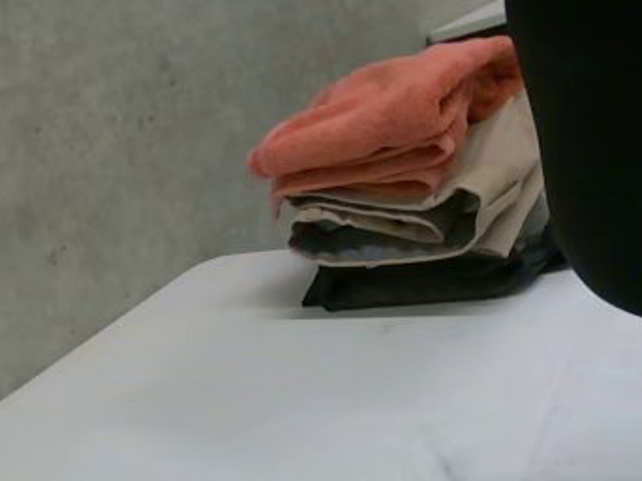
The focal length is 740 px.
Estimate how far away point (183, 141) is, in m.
1.043
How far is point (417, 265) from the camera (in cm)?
64.2
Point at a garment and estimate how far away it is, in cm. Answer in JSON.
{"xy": [389, 124], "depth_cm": 56.8}
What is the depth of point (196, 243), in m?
1.038
